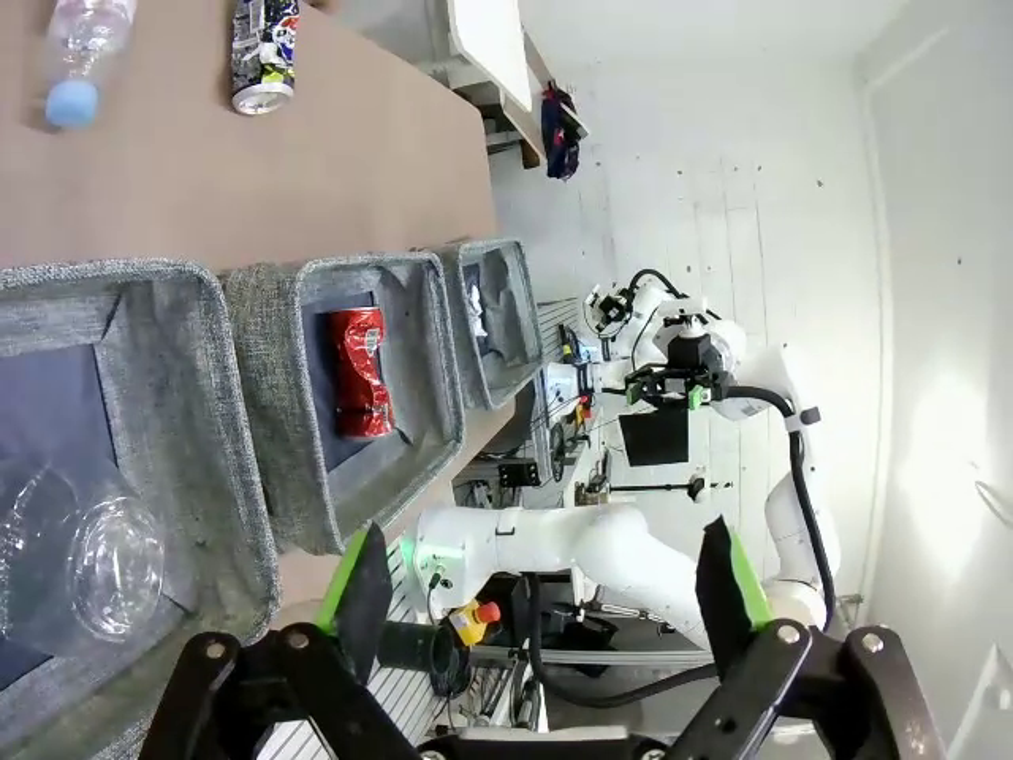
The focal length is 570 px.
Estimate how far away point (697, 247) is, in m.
3.322
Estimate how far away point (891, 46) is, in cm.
223.0
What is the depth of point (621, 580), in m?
0.827
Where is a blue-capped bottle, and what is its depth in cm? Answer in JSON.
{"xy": [78, 46], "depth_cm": 20.7}
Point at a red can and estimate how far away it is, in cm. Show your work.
Location: (358, 371)
Edges: (353, 307), (367, 438)
Apparent size = sqrt((367 - 353)^2 + (438 - 307)^2) = 132 px
Physical size ≈ 11.9 cm
Distance from the camera = focal length * physical size / apparent size = 570 * 11.9 / 132 = 51.4 cm
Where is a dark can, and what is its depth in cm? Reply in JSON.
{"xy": [265, 56], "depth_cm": 37.2}
